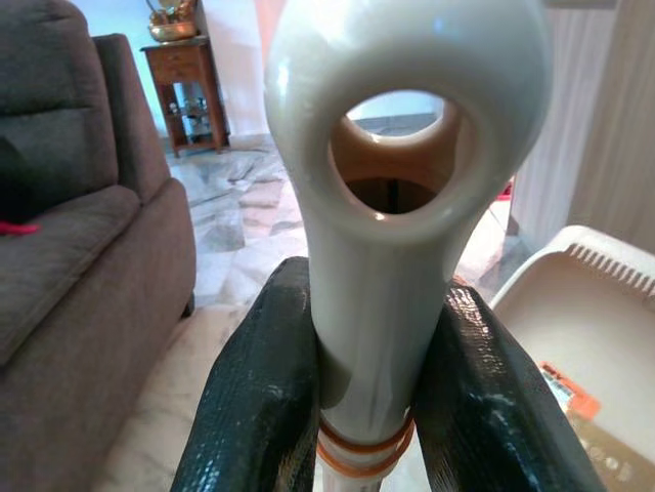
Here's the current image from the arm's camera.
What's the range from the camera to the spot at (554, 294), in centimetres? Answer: Its depth is about 45.9 cm.
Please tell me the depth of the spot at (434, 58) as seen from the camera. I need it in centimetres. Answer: The spot at (434, 58) sits about 6.7 cm away.
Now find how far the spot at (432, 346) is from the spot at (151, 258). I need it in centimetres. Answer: Approximately 100.0 cm.
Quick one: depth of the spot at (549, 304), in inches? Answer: I'd say 18.3 in.
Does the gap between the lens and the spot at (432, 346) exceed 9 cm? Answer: No
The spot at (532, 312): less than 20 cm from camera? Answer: No
